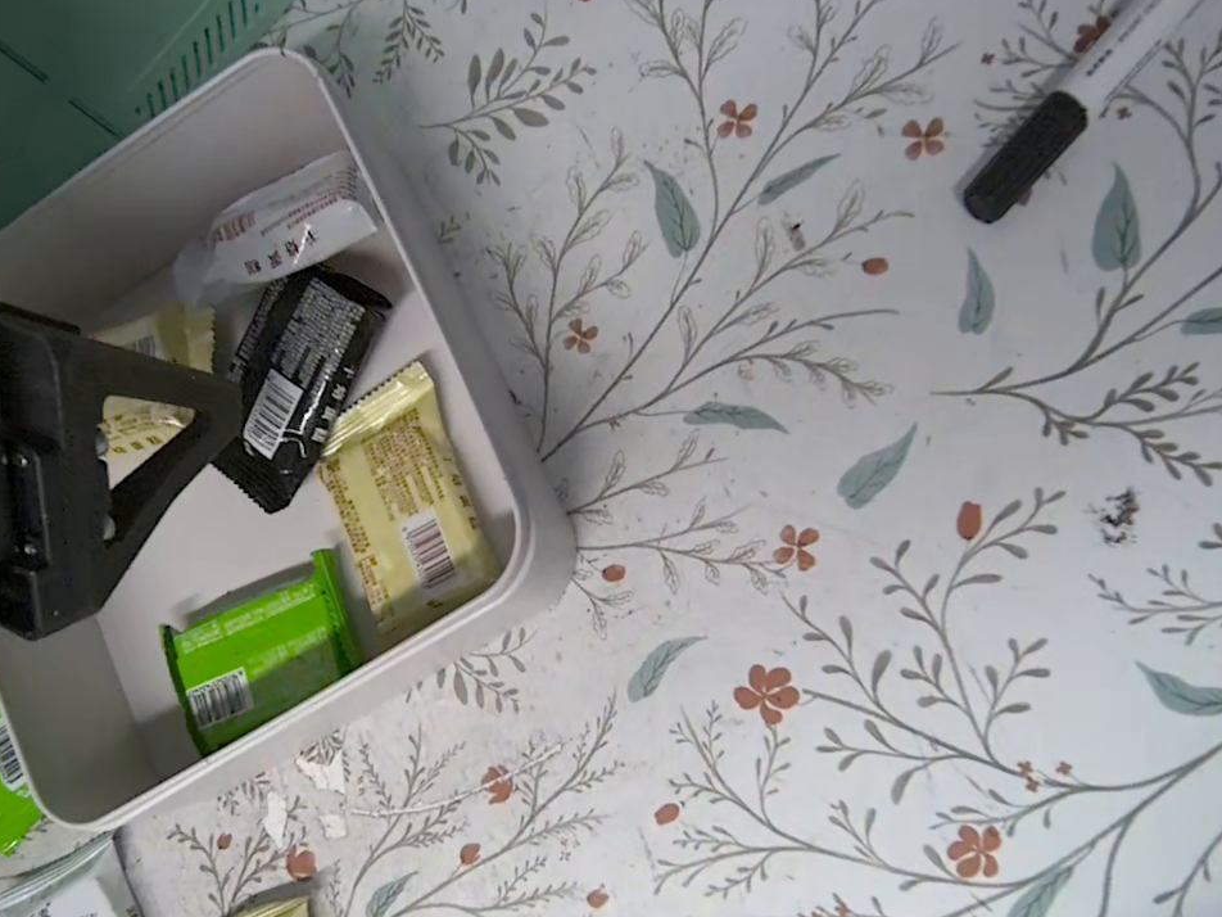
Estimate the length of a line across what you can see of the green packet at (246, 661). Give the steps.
Actual size ~ 7.0 cm
Edges: (179, 695), (347, 612)
Size in pixels = sqrt((347 - 179)**2 + (695 - 612)**2) = 187 px
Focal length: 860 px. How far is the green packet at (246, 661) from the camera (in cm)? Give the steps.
Distance = focal length * actual size / size in pixels = 860 * 7.0 / 187 = 32.2 cm
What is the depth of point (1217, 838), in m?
0.259
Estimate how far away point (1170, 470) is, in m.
0.267
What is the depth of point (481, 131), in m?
0.323
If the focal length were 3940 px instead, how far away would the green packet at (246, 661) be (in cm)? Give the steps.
Distance = focal length * actual size / size in pixels = 3940 * 7.0 / 187 = 147.5 cm
